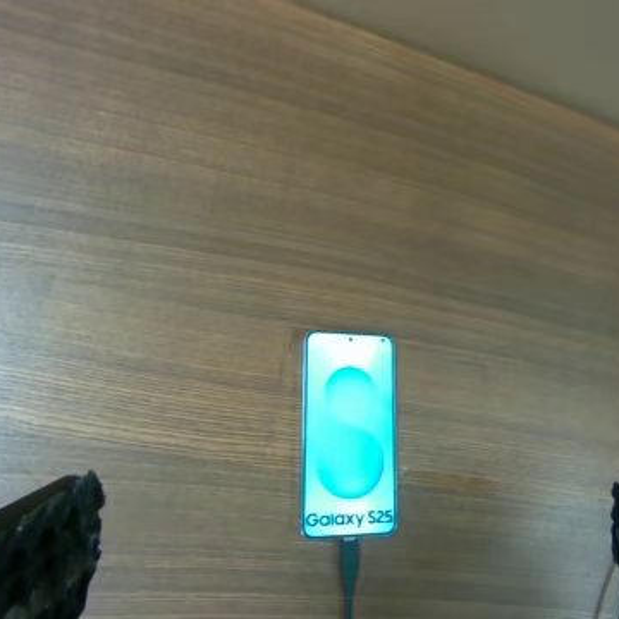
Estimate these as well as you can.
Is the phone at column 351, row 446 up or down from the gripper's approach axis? down
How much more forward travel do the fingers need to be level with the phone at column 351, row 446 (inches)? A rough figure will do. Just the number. 10
